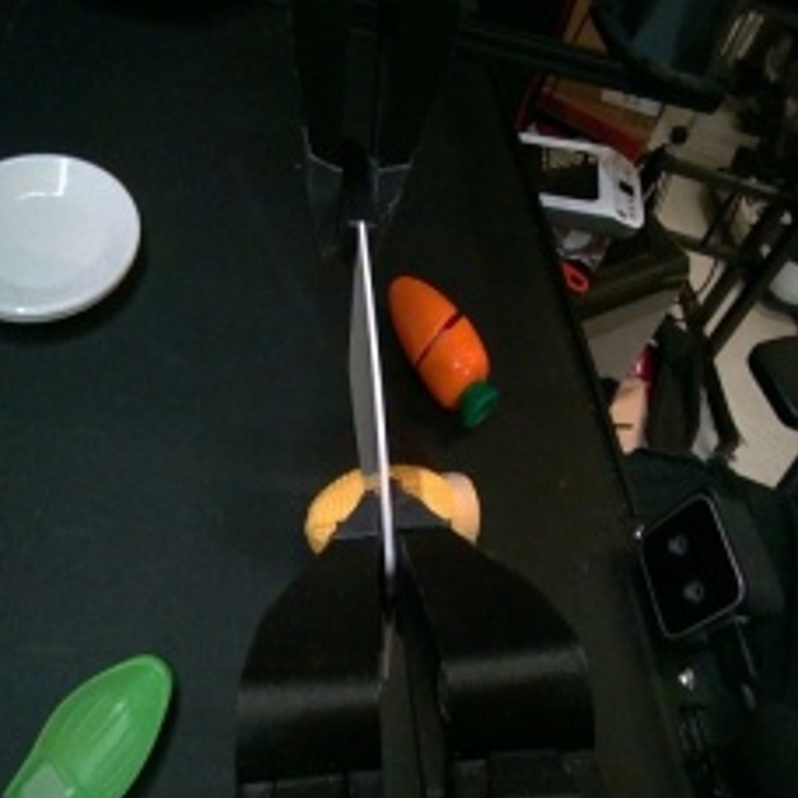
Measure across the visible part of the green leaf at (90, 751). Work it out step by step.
Real size ≈ 3.5 cm
Edge pixels: (47, 719), (131, 782)
Size in pixels = sqrt((131 - 47)^2 + (782 - 719)^2) = 105 px
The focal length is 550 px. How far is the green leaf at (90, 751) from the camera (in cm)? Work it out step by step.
Distance from the camera = focal length * real size / size in pixels = 550 * 3.5 / 105 = 18.3 cm
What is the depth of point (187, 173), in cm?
36.8
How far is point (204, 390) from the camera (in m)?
0.29
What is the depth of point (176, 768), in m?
0.21
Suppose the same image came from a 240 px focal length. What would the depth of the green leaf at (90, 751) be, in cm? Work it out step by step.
Distance from the camera = focal length * real size / size in pixels = 240 * 3.5 / 105 = 8.0 cm
